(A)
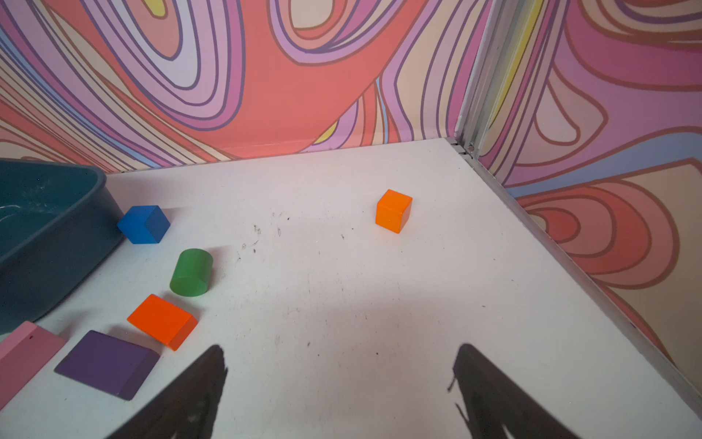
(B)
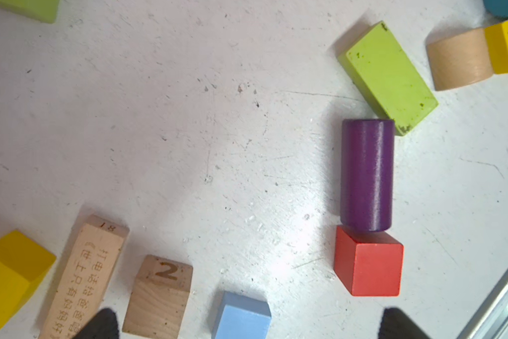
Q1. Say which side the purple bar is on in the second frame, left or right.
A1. right

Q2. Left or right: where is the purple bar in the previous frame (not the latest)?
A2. left

